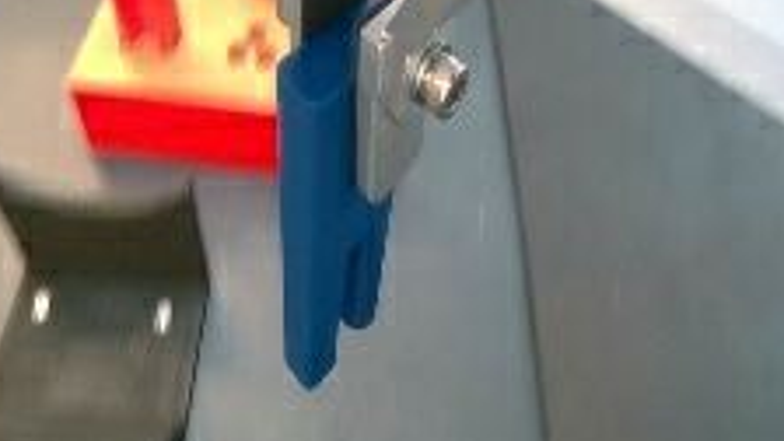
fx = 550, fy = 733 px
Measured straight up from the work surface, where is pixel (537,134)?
2.3 cm
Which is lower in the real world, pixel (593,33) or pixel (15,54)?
pixel (15,54)
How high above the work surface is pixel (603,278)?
4.3 cm
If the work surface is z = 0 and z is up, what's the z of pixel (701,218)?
8.4 cm
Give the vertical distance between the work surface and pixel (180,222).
5.2 cm
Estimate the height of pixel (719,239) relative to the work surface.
8.7 cm
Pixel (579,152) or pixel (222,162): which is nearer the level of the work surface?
pixel (222,162)
